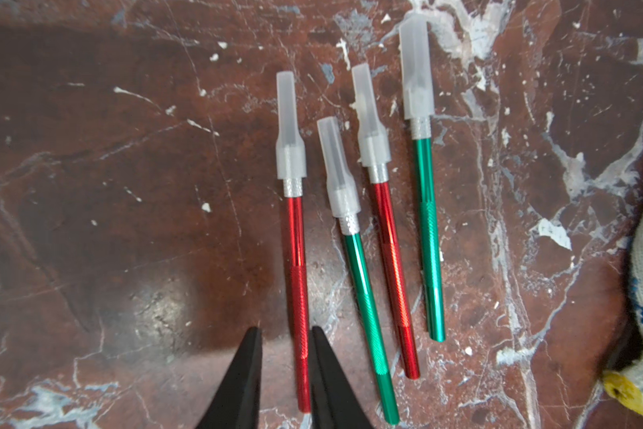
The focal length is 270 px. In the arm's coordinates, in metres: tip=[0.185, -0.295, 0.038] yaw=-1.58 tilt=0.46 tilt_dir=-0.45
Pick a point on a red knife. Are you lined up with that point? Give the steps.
Red knife: at (296, 281)
Going straight down, the gripper lands at: (271, 301)
Gap right in the picture ~ 0.011 m
Gap up in the picture ~ 0.010 m
Picture right, in the arm's axes = (cos(yaw), sin(yaw)) = (cos(-1.58), sin(-1.58)) = (-0.009, -1.000)
Picture up, in the arm's axes = (-sin(yaw), cos(yaw)) = (1.000, -0.009)
Move = gap right * picture right + gap up * picture up = 0.011 * (-0.009, -1.000) + 0.010 * (1.000, -0.009) = (0.010, -0.011) m
Goal = tip + move = (0.185, -0.295) + (0.010, -0.011) = (0.195, -0.306) m
Distance to move = sqrt(0.010**2 + (-0.011)**2) = 0.015 m
Lined up (within 0.02 m)? 0.015 < 0.02, so yes
